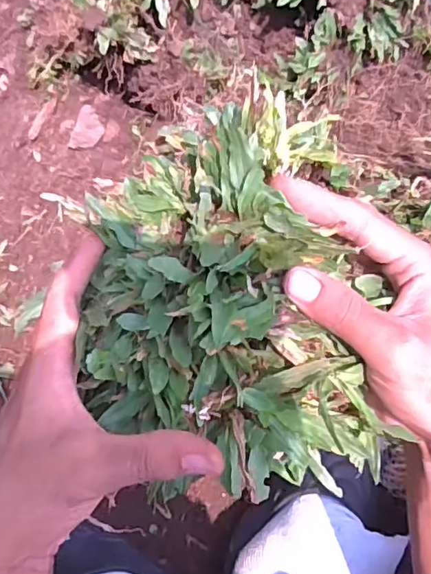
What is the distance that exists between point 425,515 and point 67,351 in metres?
0.211

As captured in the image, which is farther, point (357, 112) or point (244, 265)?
point (357, 112)

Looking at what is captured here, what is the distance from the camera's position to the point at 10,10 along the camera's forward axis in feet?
2.360

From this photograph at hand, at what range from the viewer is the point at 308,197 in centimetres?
26.0

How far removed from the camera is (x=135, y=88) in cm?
57.6

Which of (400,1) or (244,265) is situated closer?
(244,265)

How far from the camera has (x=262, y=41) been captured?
561 millimetres

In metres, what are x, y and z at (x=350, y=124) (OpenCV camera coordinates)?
(0.136, -0.163, 0.530)

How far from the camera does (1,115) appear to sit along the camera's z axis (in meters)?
0.698

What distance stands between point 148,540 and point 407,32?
600 mm

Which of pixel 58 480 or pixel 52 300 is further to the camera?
pixel 52 300

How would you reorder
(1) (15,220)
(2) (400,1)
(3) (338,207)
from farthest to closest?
(1) (15,220) > (2) (400,1) > (3) (338,207)

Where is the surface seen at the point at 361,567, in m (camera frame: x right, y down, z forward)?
(0.116, 0.222, 0.405)

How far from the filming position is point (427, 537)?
0.920 ft

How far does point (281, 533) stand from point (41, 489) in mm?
280

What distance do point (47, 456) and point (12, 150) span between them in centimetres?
53.6

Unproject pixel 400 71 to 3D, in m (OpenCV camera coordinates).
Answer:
(0.195, -0.226, 0.553)

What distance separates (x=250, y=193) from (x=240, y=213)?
12 millimetres

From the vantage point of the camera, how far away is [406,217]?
51.8 cm

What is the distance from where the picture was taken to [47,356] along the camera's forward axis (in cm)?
26.9

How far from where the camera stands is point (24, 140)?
2.182 ft

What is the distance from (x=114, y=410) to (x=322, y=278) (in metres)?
0.124

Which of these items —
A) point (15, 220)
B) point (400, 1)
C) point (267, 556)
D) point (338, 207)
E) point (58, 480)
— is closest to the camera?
point (58, 480)
